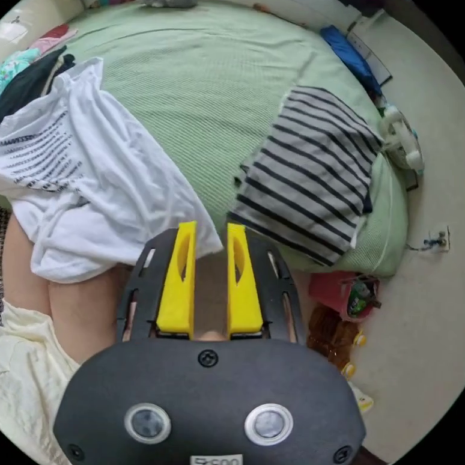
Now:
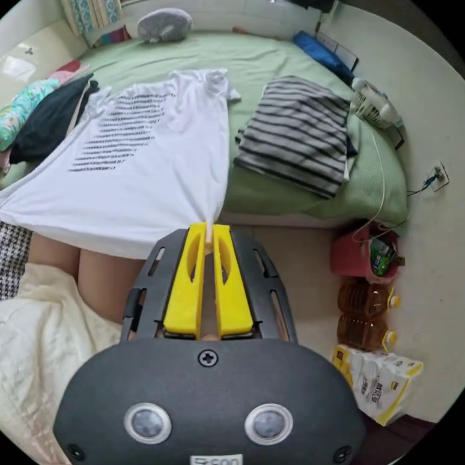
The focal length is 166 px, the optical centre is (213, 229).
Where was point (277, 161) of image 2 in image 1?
[281, 222]
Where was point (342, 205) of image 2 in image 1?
[336, 267]
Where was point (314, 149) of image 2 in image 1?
[329, 211]
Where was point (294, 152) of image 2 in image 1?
[304, 213]
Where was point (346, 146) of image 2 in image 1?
[363, 202]
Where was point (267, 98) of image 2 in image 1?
[286, 118]
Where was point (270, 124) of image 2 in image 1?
[283, 163]
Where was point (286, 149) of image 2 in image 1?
[295, 208]
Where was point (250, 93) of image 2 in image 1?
[263, 100]
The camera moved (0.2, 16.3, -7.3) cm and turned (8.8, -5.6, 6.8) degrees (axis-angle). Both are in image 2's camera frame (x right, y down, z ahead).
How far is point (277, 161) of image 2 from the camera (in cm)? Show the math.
In image 1: (281, 222)
Lens distortion: too large to triangulate
Estimated depth ~ 33.5 cm
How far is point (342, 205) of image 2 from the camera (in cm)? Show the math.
In image 1: (336, 267)
Lens distortion: too large to triangulate
Estimated depth ~ 36.0 cm
